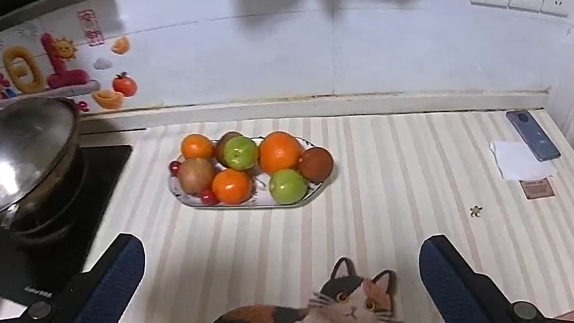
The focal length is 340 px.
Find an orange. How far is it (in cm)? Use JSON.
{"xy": [278, 150], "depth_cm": 54.1}
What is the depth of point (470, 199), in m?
0.51
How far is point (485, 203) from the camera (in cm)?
50.1
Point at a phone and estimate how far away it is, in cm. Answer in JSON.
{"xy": [525, 123], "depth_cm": 62.1}
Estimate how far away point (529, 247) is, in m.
0.42
